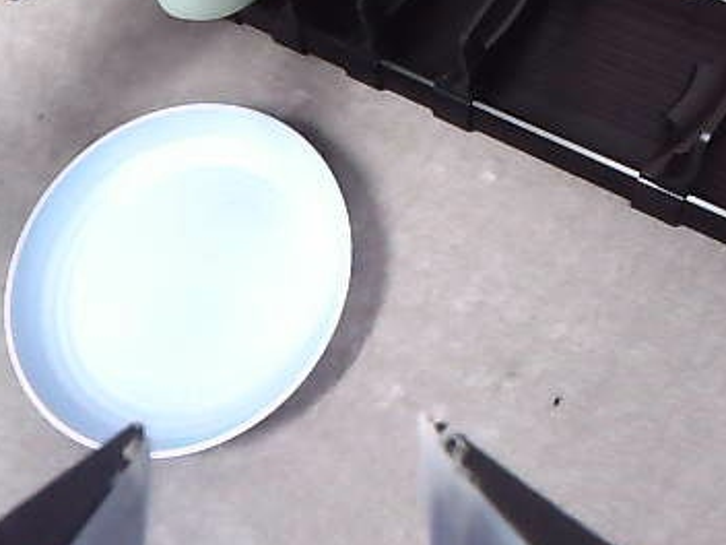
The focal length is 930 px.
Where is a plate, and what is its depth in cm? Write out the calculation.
Location: (176, 290)
Edges: (152, 448), (205, 103)
Size in the image = sqrt((205 - 152)^2 + (448 - 103)^2) = 349 px
True size: about 19.3 cm
Depth = focal length * true size / size in the image = 930 * 19.3 / 349 = 51.4 cm
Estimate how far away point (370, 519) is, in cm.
44.0
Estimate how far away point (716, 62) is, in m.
0.458
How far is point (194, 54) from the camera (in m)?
0.576
